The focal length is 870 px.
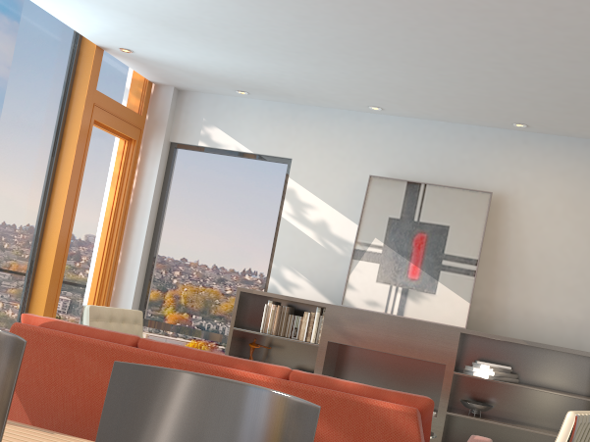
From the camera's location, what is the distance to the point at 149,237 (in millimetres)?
9360

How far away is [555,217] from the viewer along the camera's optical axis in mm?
8304

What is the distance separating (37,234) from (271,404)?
6.60 m

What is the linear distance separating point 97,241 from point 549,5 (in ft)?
17.6

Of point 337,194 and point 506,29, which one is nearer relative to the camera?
point 506,29

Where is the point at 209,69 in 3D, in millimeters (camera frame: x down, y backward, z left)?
(-1439, -8322, 811)

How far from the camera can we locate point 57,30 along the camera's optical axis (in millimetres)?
7905

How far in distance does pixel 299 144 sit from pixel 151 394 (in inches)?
286

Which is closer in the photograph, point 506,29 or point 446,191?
point 506,29

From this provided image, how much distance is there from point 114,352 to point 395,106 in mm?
5051

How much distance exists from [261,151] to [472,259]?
2.49 m

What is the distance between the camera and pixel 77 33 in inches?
323

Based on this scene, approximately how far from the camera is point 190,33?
23.8ft

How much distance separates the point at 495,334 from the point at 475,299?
0.43 metres

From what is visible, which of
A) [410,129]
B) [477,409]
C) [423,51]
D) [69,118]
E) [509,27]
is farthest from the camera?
[410,129]

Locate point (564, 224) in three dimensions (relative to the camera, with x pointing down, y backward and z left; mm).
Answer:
(40, -8271, -2553)

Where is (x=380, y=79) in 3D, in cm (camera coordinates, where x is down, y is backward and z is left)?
(-122, -758, -74)

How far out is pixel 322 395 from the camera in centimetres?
376

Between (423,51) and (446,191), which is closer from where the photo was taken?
(423,51)

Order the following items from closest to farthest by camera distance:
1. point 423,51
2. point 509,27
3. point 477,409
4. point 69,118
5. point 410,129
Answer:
point 509,27
point 423,51
point 477,409
point 69,118
point 410,129

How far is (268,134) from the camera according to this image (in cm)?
918

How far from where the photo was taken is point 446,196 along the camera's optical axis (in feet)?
27.7

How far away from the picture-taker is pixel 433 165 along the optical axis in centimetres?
868
